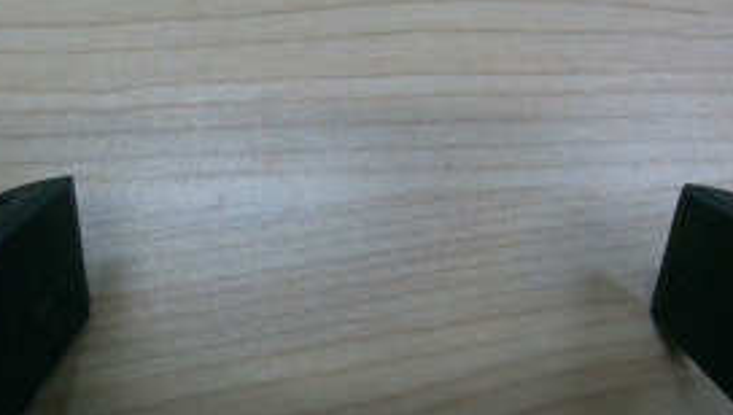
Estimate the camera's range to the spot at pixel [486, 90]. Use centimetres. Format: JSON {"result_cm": 12.1}
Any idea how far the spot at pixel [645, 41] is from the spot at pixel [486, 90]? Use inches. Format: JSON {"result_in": 1.5}
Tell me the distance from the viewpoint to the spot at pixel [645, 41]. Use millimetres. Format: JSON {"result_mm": 128}
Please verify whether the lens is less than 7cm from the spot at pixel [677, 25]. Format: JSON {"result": false}
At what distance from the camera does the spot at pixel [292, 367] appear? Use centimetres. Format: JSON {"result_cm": 9.8}
